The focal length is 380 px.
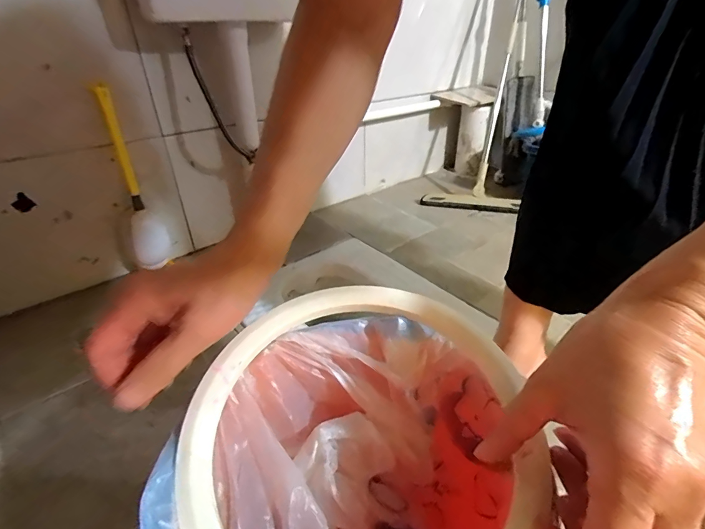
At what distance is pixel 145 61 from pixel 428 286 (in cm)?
77.1

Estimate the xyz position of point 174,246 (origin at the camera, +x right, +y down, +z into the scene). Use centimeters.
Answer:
(-45.0, -4.5, 95.0)

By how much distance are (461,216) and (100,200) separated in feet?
3.089

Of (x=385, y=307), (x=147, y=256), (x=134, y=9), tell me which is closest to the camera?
(x=385, y=307)

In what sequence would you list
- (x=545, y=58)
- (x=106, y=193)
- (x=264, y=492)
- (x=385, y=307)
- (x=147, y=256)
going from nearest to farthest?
(x=264, y=492), (x=385, y=307), (x=106, y=193), (x=147, y=256), (x=545, y=58)

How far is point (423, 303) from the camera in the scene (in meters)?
0.309

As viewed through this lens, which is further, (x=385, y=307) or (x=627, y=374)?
(x=385, y=307)

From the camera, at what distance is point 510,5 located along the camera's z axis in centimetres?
131.5

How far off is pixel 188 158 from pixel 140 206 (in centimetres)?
15.8

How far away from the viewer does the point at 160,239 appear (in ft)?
2.983

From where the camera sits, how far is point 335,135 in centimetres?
31.6

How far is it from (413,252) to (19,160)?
0.840m

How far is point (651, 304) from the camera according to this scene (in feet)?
0.610

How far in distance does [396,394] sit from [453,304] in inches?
21.63

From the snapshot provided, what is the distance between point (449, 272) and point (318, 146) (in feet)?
2.119

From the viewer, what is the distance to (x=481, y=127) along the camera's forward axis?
1.309 meters

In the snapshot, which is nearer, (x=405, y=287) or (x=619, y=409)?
(x=619, y=409)

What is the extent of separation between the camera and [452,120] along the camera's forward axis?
144.4 centimetres

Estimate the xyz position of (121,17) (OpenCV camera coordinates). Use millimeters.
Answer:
(-431, -460, 700)

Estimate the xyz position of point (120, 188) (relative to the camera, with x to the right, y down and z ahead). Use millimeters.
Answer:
(-512, -168, 828)

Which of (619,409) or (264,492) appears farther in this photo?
(264,492)

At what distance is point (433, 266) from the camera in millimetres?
926

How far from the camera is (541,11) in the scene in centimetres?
112.7
